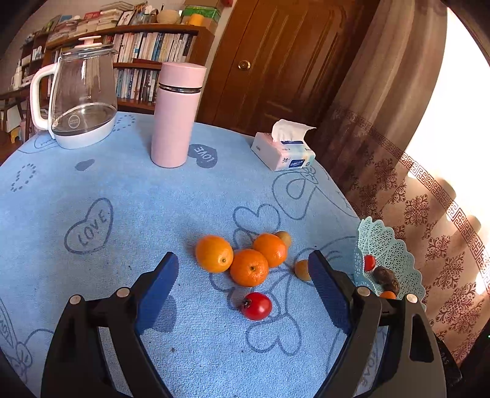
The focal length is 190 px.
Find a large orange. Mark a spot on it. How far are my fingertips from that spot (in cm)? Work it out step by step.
Where the fingertips would meet: pixel (242, 251), depth ≈ 13.1 cm
Large orange: pixel (249, 270), depth ≈ 17.2 cm
Forward = object depth − fingertip depth = 17.2 − 13.1 = 4.1 cm
Right of the fingertips ≈ 0.6 cm
Down from the fingertips ≈ 3.0 cm
Distance = √(forward² + right² + down²) = √(4.1² + 0.6² + 3.0²) = 5.1 cm
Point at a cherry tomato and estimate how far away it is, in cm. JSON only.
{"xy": [256, 306], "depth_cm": 15.2}
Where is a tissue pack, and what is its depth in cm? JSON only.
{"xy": [284, 152], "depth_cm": 36.3}
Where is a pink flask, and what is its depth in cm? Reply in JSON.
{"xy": [179, 80], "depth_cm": 19.2}
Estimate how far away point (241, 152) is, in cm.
39.1
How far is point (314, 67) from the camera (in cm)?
92.0
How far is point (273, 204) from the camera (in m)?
0.30
